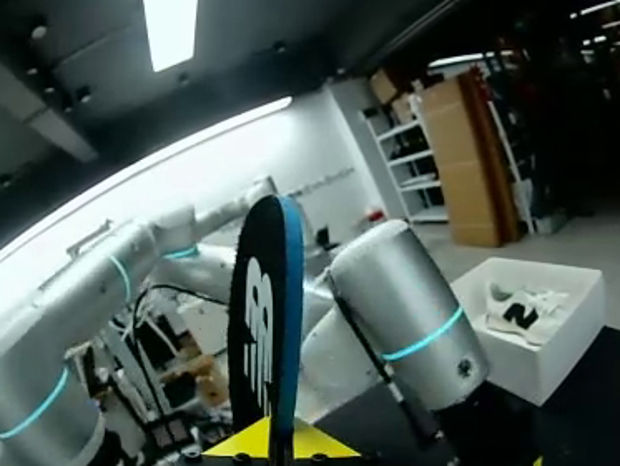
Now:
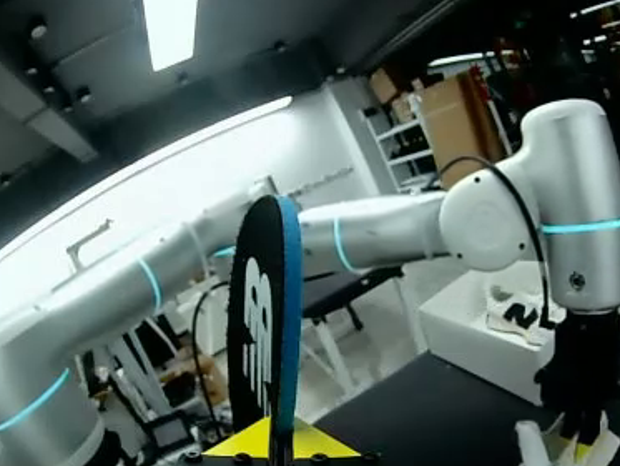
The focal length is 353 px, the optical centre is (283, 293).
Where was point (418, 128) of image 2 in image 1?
[418, 129]
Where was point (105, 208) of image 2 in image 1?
[105, 209]
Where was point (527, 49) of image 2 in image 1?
[527, 49]
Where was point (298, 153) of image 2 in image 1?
[298, 154]
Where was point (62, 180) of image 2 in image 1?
[62, 181]
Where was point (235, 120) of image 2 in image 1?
[235, 121]
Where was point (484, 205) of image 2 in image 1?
moved
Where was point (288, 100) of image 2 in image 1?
[288, 101]
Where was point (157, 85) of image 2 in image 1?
[157, 86]
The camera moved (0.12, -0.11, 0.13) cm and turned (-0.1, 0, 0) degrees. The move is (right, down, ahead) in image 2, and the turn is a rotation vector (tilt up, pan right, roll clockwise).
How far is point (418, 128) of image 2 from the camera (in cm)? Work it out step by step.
Same point in image 1: (418, 129)
Lens distortion: too large to triangulate
Estimated depth ≈ 414.7 cm
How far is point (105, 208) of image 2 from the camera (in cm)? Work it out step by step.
Same point in image 1: (105, 209)
Lens distortion: too large to triangulate
Estimated depth ≈ 425.1 cm
